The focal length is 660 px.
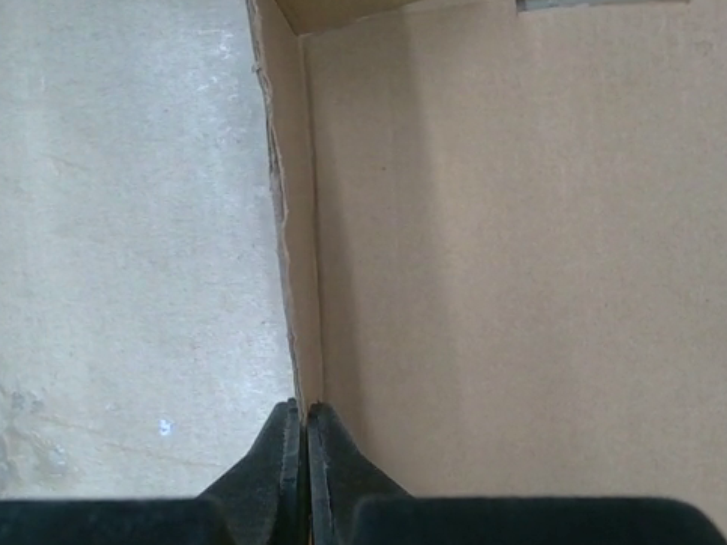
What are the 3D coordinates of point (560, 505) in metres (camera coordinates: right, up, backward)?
(0.010, -0.012, -0.035)

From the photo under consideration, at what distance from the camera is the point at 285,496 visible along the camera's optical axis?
0.289 feet

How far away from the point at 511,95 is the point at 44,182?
15.5cm

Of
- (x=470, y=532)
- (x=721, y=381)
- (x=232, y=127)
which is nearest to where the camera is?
(x=470, y=532)

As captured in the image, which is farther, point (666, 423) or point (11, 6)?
point (11, 6)

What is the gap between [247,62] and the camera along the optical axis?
20.3 centimetres

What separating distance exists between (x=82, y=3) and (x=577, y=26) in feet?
0.522

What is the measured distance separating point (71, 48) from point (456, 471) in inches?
7.31

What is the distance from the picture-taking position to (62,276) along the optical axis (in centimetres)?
21.6

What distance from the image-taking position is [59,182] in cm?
21.7

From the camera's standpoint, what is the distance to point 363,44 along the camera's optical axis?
0.190 meters

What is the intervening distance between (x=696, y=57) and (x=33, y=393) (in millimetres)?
227

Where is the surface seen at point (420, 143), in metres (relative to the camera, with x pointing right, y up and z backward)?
(0.016, 0.037, -0.189)

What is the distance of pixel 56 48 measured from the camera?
21.8 cm

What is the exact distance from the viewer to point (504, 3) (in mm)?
184

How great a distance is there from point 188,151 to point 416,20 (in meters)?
0.080

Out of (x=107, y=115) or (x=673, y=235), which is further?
(x=107, y=115)

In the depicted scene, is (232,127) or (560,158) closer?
(560,158)

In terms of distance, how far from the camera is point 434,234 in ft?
0.618

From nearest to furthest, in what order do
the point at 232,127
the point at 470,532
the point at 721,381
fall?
the point at 470,532 < the point at 721,381 < the point at 232,127

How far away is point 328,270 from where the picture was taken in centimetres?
19.2

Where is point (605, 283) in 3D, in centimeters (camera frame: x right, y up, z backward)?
(6.4, -0.3, -17.9)

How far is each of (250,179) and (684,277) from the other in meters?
0.125
